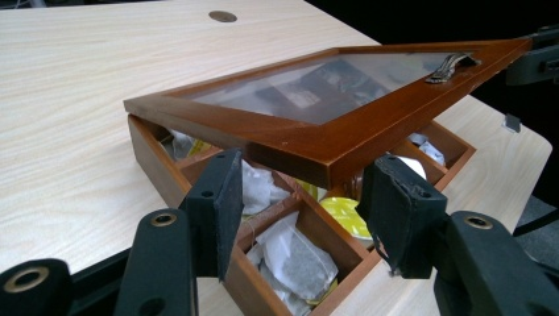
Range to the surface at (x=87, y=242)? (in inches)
7.7 in.
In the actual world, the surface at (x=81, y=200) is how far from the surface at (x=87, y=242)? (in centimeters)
3.8 cm.
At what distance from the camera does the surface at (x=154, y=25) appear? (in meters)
0.428 m.
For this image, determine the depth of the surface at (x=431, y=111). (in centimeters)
12.4 cm.
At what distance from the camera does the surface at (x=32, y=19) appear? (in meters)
0.370 m.
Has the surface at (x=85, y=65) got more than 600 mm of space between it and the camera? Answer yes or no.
No.
